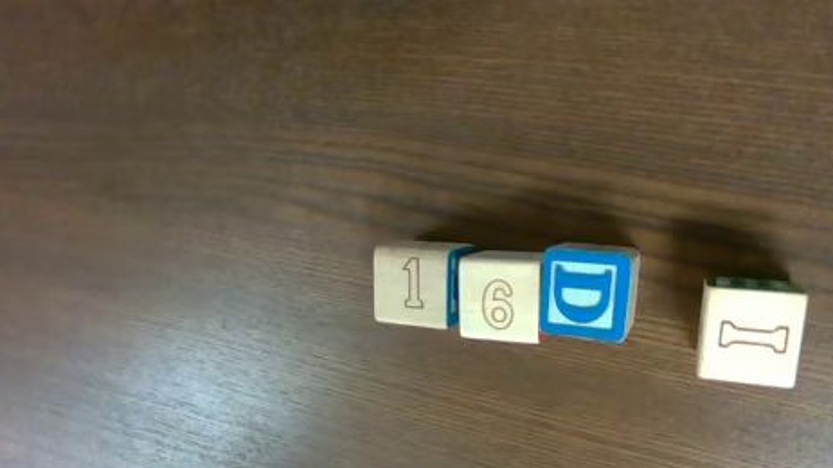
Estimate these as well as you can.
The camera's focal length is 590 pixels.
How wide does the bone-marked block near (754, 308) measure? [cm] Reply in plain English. Around 3 cm, I'd say.
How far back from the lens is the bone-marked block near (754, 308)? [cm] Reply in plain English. 18 cm, roughly.
